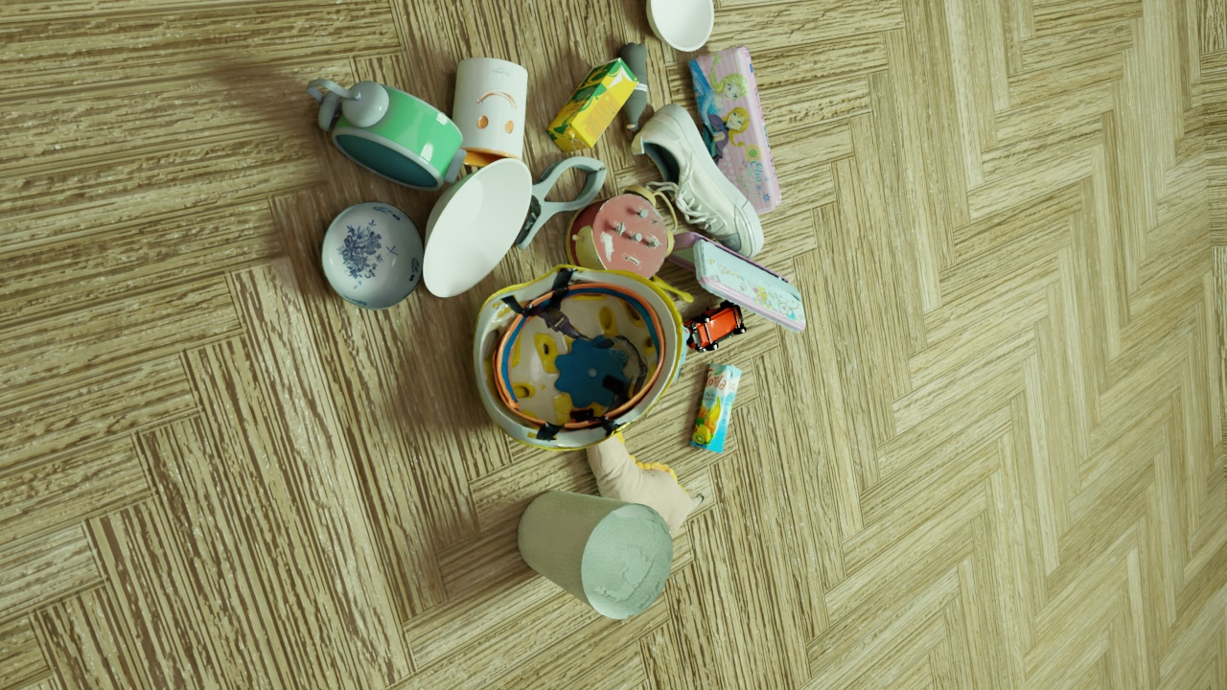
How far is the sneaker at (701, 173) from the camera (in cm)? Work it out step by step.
Opposite edges: (649, 118), (756, 254)
True size across the line of sight: about 23.5 cm
Size in the image = sqrt((756 - 649)^2 + (254 - 118)^2) = 173 px
Focal length: about 880 px
Depth = focal length * true size / size in the image = 880 * 23.5 / 173 = 119.5 cm
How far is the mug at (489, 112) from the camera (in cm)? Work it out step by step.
Opposite edges: (485, 57), (485, 166)
True size across the line of sight: about 12.3 cm
Size in the image = 166 - 57 = 109 px
Depth = focal length * true size / size in the image = 880 * 12.3 / 109 = 99.3 cm
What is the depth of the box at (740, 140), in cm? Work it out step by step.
Opposite edges: (723, 50), (759, 213)
True size across the line of sight: about 23.8 cm
Size in the image = sqrt((759 - 723)^2 + (213 - 50)^2) = 167 px
Depth = focal length * true size / size in the image = 880 * 23.8 / 167 = 125.4 cm
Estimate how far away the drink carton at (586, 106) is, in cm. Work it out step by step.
Opposite edges: (626, 64), (560, 149)
True size across the line of sight: about 13.3 cm
Size in the image = sqrt((626 - 560)^2 + (149 - 64)^2) = 108 px
Depth = focal length * true size / size in the image = 880 * 13.3 / 108 = 108.4 cm
